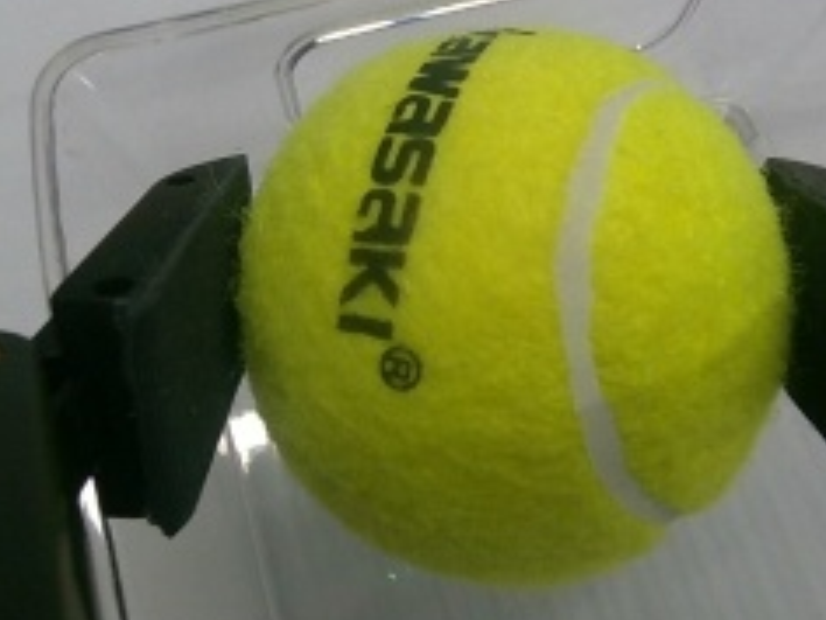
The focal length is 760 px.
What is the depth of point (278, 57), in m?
0.134
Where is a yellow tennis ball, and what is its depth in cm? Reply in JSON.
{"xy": [509, 299], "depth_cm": 7.7}
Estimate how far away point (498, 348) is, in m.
0.078
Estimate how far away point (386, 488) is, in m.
0.085
